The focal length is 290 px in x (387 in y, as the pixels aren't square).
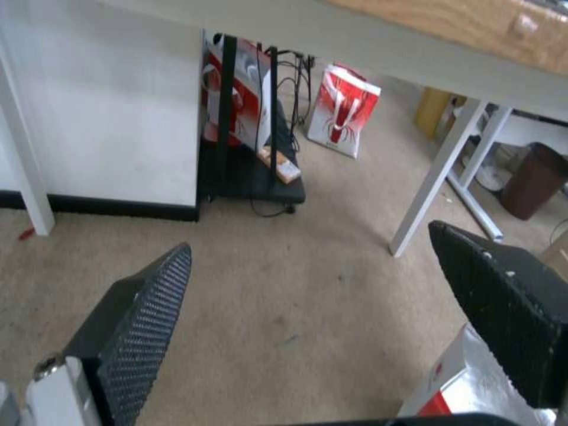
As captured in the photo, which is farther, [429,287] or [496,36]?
[429,287]

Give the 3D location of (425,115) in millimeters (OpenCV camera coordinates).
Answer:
(1013, -557, 2062)

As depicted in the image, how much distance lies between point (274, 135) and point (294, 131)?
0.583 metres

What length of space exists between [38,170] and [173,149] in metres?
0.384

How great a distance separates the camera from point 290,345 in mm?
824

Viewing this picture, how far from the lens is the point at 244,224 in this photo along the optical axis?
41.94 inches

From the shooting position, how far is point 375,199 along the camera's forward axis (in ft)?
4.573

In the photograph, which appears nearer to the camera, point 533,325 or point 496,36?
point 533,325

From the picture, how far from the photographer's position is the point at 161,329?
0.098 m

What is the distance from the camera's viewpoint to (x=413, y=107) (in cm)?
236.4

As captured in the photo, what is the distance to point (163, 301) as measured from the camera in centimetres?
9.9

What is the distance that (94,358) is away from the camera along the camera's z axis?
69mm

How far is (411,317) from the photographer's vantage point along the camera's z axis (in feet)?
3.292

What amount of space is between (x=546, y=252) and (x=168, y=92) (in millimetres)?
1644

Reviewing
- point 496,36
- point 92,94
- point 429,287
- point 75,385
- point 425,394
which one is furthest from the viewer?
point 429,287

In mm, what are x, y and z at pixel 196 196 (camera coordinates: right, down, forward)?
(-303, -56, 984)

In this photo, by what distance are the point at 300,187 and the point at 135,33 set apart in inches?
26.96
